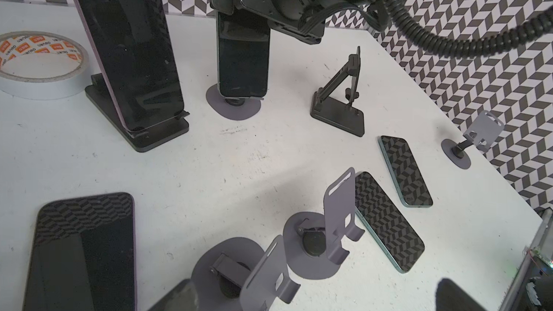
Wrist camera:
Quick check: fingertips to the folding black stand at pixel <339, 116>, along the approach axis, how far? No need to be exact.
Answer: around 16 inches
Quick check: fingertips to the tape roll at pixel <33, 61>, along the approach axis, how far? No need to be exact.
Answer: around 11 inches
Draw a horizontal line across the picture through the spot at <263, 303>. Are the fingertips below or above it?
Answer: above
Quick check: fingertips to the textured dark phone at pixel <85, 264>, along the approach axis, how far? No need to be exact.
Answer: around 4 inches
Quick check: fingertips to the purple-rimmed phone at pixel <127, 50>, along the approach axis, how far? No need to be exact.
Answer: around 8 inches
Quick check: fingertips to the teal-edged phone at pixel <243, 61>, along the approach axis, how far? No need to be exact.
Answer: around 12 inches
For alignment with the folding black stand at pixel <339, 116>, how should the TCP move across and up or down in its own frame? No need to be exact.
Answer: right: 2 inches and down: 3 inches
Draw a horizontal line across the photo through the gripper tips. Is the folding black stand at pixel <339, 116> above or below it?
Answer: above
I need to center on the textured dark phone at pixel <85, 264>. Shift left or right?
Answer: left
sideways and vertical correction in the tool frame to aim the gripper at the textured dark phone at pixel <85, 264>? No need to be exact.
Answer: left: 8 inches and down: 4 inches
